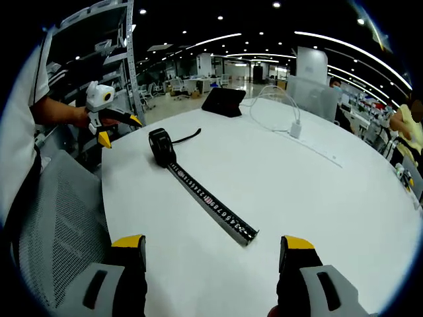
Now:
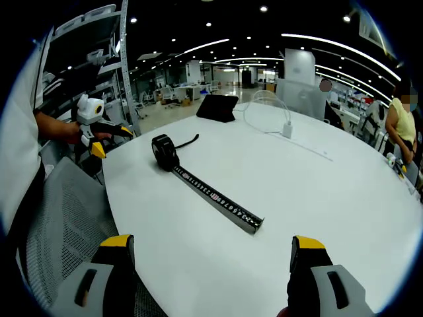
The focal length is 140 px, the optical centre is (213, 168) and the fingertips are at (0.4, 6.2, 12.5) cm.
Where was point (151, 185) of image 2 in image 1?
[145, 182]
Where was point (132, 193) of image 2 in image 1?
[126, 188]
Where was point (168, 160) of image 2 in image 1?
[163, 156]
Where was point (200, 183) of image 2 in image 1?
[194, 183]
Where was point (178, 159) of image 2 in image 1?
[174, 155]
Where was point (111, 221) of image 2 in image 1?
[102, 215]
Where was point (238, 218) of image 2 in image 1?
[231, 227]
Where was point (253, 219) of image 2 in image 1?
[247, 230]
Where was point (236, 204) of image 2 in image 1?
[230, 211]
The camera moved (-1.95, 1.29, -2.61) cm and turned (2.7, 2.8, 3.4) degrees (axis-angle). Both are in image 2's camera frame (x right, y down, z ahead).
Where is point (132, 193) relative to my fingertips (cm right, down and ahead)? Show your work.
In image 1: (126, 188)
Lens distortion: too large to triangulate
Depth by eye ≈ 29.2 cm
Right of the camera ≈ -19.4 cm
Down from the camera ≈ 6.0 cm
Offset = (right, down, depth) - fingertips = (-19.4, 6.0, 29.2) - (0.4, 6.2, 12.5) = (-19.8, -0.2, 16.7) cm
If I closed now, would that point be between the fingertips? no
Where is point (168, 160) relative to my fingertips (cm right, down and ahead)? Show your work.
In image 1: (163, 156)
Lens distortion: small
With the camera's turn undone = (163, 156) rotated by (-2.7, -2.8, -3.4) degrees = (155, 166)
Shift in x = 155 - 168 = -13 px
Pixels from centre = 155 - 213 = -58 px
Depth = (focal length × move right - pixels from centre × move ahead) / shift = (140 × (-1.95) - (-58) × (-2.61)) / (-13) = (-273 - 151.38) / (-13) = -424.38 / (-13) = 32.6 cm
Right of the camera ≈ -10.9 cm
Down from the camera ≈ -1.8 cm
Offset = (right, down, depth) - fingertips = (-10.9, -1.8, 32.6) - (0.4, 6.2, 12.5) = (-11.3, -8.0, 20.1) cm
If I closed now, would that point be between the fingertips? no
